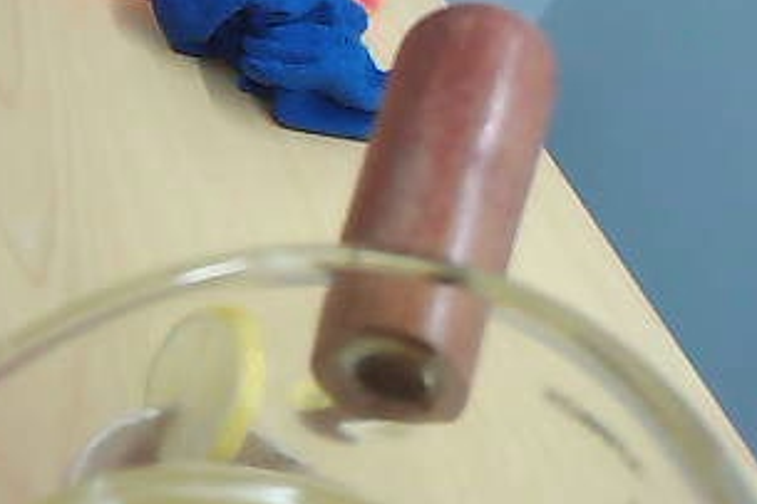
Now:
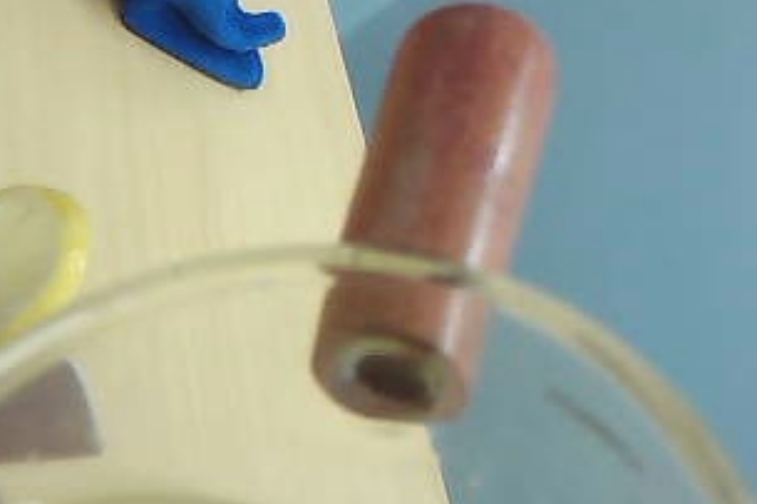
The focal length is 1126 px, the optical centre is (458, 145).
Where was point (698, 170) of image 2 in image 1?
out of view
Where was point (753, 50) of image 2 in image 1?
out of view
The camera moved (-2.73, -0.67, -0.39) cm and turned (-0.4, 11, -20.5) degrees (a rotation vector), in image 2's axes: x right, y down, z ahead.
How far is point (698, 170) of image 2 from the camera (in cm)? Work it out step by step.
Same point in image 1: out of view, so can't triangulate
Depth by eye ≈ 194.5 cm
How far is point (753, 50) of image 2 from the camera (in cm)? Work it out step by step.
Same point in image 1: out of view, so can't triangulate
Depth by eye ≈ 198.3 cm
